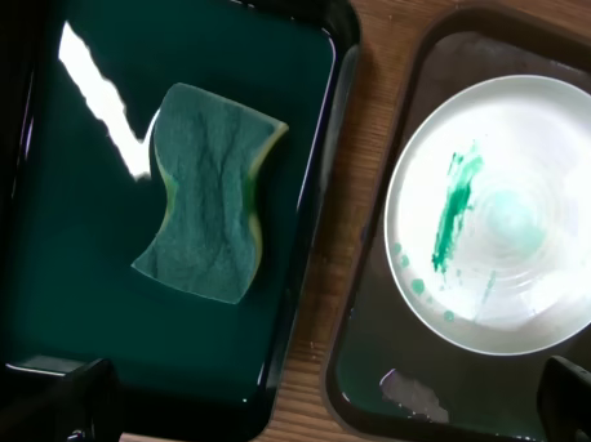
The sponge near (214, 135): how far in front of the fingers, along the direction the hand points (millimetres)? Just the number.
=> 163
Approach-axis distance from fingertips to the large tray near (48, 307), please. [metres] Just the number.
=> 0.143
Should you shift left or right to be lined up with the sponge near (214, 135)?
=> left
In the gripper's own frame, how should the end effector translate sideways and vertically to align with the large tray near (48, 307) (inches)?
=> left: 7.0, then down: 3.3
